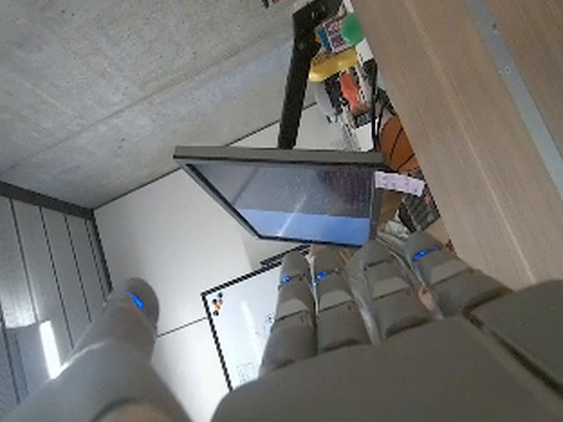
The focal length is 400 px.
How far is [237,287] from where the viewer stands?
81.60 inches

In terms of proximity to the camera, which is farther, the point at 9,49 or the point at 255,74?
the point at 255,74

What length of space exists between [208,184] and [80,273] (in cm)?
173.3

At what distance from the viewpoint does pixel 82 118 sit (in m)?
1.719

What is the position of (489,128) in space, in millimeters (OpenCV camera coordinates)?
(154, -55, 322)

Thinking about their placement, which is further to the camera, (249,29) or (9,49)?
(249,29)

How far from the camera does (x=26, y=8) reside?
3.856 ft

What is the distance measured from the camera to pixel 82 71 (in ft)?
4.856

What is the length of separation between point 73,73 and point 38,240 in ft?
3.054

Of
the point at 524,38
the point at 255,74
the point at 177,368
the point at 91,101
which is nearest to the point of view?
the point at 524,38

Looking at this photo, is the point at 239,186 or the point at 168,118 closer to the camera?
the point at 239,186

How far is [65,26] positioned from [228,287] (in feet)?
4.232

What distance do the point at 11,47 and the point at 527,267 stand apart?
1.523 metres

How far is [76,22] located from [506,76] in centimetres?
139.0

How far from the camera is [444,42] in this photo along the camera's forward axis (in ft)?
1.134

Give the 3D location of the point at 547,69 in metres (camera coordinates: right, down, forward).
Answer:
(0.141, -0.068, 0.236)

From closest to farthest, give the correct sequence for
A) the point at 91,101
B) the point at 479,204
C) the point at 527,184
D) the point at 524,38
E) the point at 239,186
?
the point at 524,38, the point at 527,184, the point at 479,204, the point at 239,186, the point at 91,101

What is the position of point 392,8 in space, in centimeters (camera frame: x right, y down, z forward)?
(11.0, -18.8, 43.8)

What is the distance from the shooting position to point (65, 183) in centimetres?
214.2

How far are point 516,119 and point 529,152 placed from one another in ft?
0.069

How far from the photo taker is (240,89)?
202.5 cm

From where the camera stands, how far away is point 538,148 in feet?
0.877

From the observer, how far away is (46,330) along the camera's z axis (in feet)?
5.420
